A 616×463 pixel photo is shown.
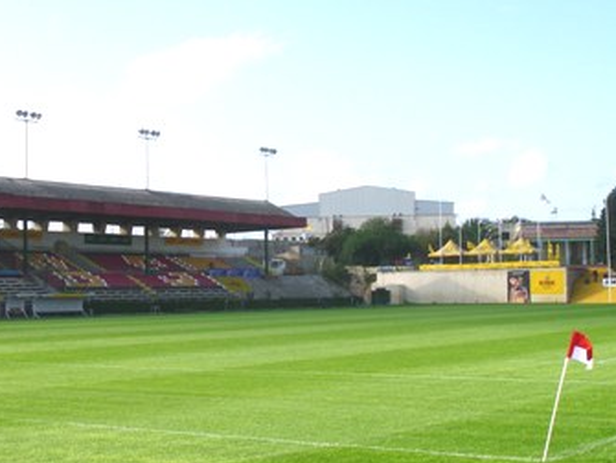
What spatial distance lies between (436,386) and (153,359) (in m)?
9.49

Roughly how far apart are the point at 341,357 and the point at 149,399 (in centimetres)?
986

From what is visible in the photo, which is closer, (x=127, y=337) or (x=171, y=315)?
(x=127, y=337)

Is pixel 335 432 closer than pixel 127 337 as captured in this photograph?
Yes

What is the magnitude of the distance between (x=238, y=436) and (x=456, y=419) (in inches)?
122

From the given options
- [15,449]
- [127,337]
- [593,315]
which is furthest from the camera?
[593,315]

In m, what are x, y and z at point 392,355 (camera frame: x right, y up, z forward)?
(2.06, -3.04, 26.64)

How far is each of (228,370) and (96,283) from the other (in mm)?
51842

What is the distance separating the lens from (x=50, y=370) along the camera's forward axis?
22.8 metres

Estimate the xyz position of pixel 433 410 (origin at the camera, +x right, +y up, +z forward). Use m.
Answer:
(1.73, -2.50, 15.19)

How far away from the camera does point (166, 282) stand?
7881cm

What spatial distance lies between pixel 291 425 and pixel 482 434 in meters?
2.44

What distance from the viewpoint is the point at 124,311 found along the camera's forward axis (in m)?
66.9

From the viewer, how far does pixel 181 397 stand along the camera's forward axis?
17194 millimetres

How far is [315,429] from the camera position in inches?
527

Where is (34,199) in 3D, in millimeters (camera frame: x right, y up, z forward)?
(-17574, 2059, 67866)

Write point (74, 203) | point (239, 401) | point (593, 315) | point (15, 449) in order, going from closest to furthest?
1. point (15, 449)
2. point (239, 401)
3. point (593, 315)
4. point (74, 203)

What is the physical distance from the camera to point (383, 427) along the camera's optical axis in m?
13.5

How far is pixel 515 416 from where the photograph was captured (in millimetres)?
14524

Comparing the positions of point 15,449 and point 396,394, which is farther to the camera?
point 396,394

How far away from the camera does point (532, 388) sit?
59.7 ft

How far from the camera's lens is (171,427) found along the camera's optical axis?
1356 centimetres

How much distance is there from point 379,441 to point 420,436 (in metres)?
0.65
